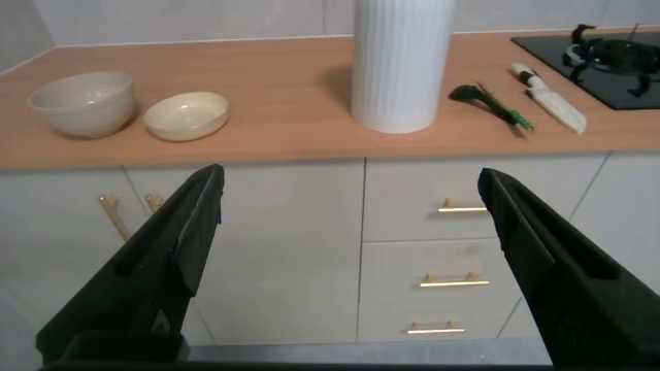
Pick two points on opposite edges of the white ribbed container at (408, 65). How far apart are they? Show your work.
Physical size ≈ 11.6 cm
Endpoints: (354, 63), (444, 67)
Size in the image = sqrt((444 - 354)^2 + (67 - 63)^2) = 90 px
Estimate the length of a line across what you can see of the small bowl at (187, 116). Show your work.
Physical size ≈ 11.6 cm
Endpoints: (147, 125), (228, 108)
Size in the image = sqrt((228 - 147)^2 + (125 - 108)^2) = 83 px
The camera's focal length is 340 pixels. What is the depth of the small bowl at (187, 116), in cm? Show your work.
Depth = focal length * physical size / size in the image = 340 * 11.6 / 83 = 47.5 cm
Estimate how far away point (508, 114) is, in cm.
48.4
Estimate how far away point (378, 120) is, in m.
0.460
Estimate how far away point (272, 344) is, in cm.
85.2
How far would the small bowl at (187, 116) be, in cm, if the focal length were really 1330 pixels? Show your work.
Depth = focal length * physical size / size in the image = 1330 * 11.6 / 83 = 185.9 cm
